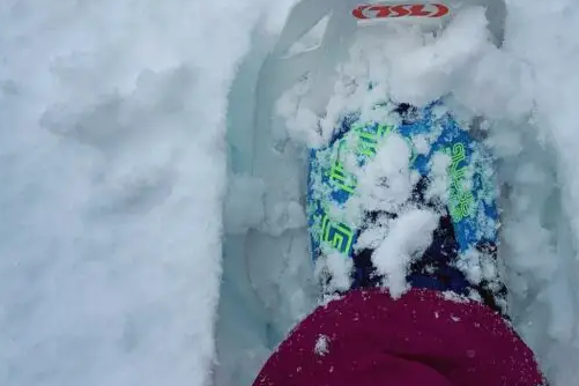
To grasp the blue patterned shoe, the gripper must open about 11.3 centimetres.
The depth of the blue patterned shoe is 75.8 centimetres.
